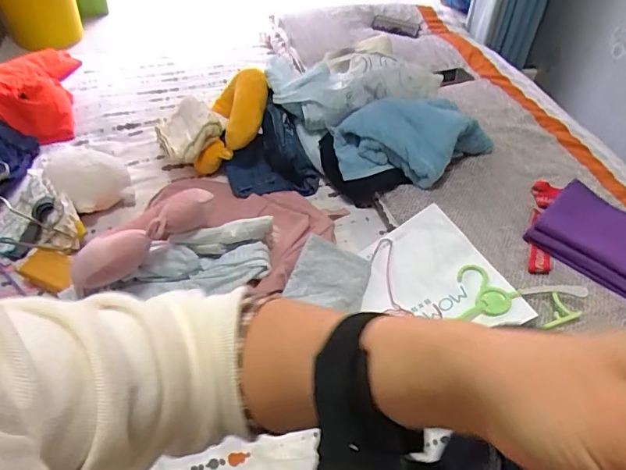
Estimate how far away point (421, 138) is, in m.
1.12
